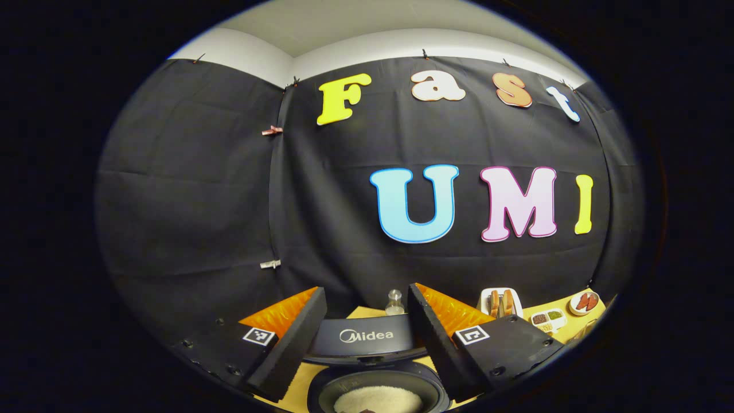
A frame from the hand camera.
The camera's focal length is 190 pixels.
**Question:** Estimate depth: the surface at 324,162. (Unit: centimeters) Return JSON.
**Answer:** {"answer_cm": 79.9}

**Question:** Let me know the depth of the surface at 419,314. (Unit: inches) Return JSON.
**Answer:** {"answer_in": 4.3}

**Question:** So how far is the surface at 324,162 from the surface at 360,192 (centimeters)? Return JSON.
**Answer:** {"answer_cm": 25.3}

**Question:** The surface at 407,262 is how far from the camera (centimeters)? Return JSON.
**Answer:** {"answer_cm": 62.9}

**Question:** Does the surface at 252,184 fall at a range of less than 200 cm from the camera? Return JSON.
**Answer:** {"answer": true}

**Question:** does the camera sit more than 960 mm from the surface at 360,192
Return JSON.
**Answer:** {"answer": false}

